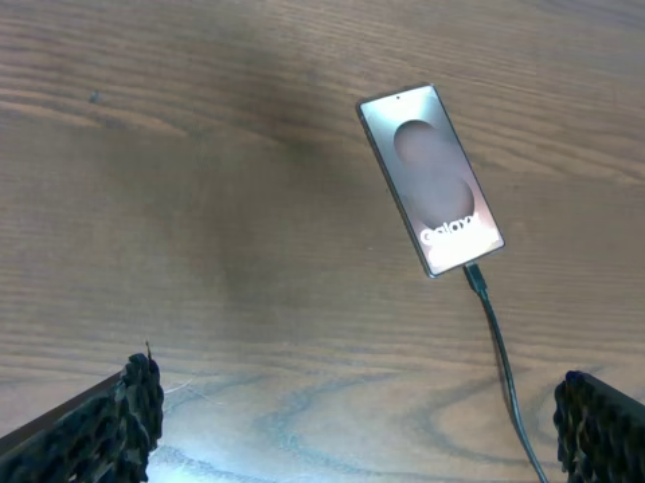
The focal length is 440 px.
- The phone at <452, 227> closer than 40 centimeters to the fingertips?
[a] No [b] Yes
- b
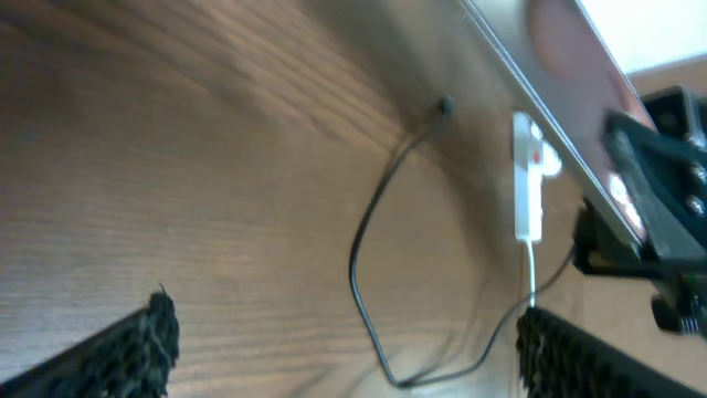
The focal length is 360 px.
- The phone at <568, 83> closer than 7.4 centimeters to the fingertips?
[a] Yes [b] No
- b
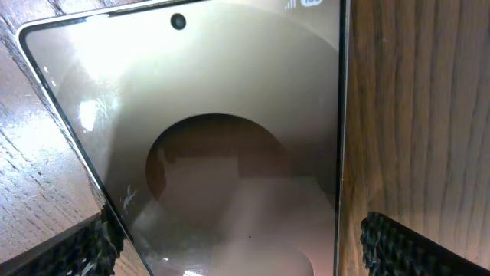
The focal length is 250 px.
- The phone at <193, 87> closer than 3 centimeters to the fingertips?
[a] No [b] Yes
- a
